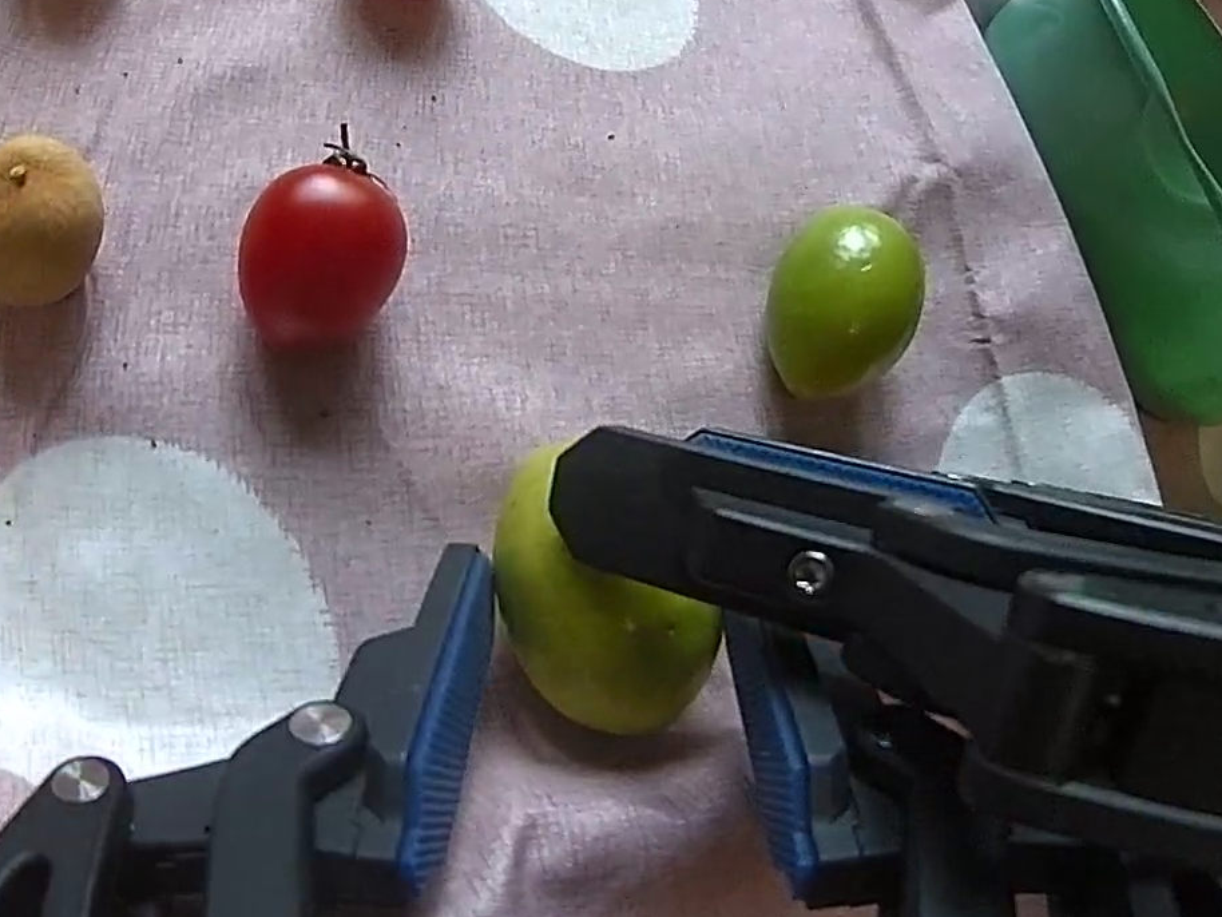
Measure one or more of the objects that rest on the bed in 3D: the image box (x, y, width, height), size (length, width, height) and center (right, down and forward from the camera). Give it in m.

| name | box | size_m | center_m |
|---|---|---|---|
| red tomato | [238, 126, 170, 222] | [0.027, 0.026, 0.024] | [-0.048, -0.030, 0.126] |

